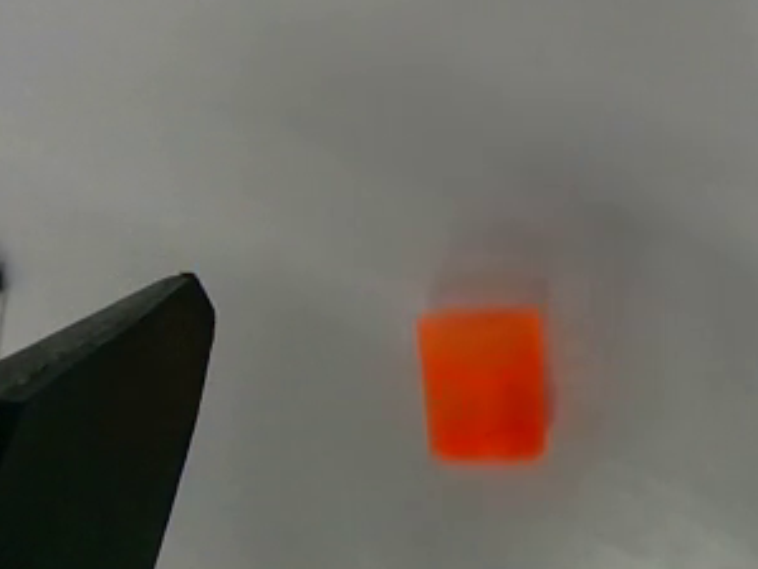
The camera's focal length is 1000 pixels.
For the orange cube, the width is 0.027 m.
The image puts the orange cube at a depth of 0.216 m.
